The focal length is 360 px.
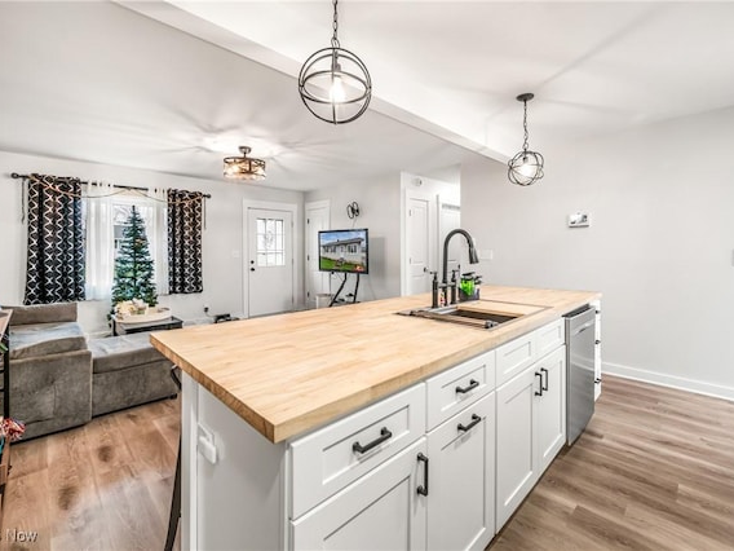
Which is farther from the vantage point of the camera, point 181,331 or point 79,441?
point 79,441

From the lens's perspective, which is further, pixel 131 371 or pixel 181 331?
pixel 131 371

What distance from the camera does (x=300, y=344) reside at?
1.25 meters

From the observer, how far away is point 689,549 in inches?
56.8

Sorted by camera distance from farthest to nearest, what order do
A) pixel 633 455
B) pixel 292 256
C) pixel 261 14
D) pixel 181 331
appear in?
pixel 292 256, pixel 633 455, pixel 261 14, pixel 181 331

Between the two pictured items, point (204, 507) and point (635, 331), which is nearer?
point (204, 507)

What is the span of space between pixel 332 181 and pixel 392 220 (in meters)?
1.32

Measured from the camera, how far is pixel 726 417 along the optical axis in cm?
257

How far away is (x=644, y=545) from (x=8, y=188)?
21.1 ft

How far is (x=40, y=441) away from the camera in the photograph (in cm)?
240

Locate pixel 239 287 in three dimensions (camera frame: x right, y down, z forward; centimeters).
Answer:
(-217, 21, 627)

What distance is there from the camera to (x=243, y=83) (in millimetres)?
2578

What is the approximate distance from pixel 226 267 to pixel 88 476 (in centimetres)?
438

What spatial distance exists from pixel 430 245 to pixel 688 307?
334cm

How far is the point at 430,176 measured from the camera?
18.6 ft

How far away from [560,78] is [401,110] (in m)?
1.11

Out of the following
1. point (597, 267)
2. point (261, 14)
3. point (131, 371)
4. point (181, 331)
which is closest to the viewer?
point (181, 331)

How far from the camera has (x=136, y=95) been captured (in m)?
2.76

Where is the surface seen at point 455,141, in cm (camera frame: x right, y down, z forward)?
(78, -117, 314)

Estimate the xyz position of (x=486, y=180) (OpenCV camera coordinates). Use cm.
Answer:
(146, -115, 433)

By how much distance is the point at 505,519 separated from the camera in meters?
1.51

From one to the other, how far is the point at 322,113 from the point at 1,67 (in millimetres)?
2072

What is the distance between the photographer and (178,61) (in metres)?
2.30
